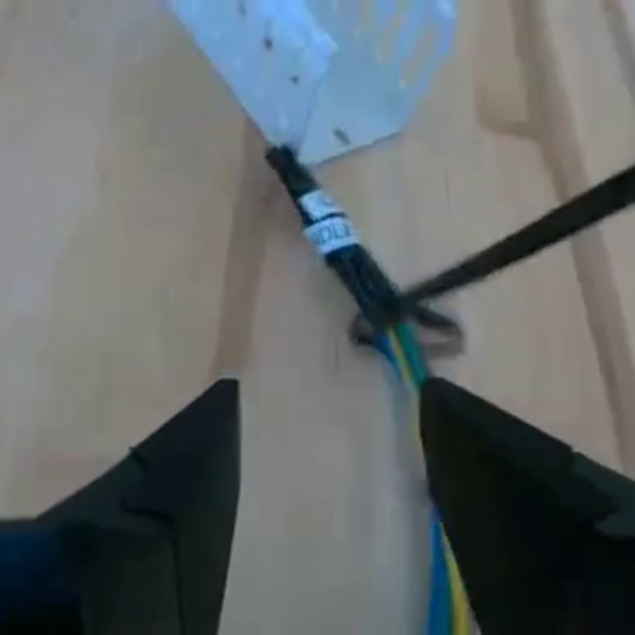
Gripper-frame vertical error to the white label located at (332, 235)? To line the gripper up with the white label located at (332, 235) in its own frame, it must move 1.9 centimeters up.
Gripper-frame vertical error to the long white slotted plastic strip? To line the gripper up with the long white slotted plastic strip in its own frame, it must move 6.6 centimeters up.
